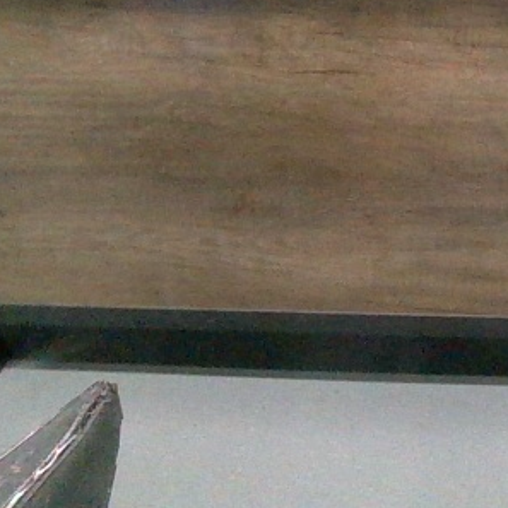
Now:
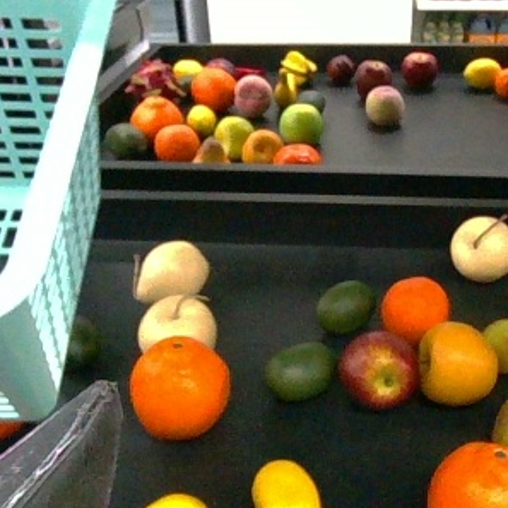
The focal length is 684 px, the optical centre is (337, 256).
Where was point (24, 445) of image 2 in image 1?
on the gripper
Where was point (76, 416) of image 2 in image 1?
on the gripper
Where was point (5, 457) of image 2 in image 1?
on the gripper
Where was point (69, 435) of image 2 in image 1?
on the gripper
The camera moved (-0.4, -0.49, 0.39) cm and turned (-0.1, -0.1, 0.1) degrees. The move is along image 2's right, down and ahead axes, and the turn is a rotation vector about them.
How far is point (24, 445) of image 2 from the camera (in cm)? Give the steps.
In image 1: it moves with the camera, so can't triangulate
Estimated depth ≈ 8.3 cm
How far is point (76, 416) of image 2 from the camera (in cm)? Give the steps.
In image 1: it moves with the camera, so can't triangulate
Estimated depth ≈ 8.8 cm
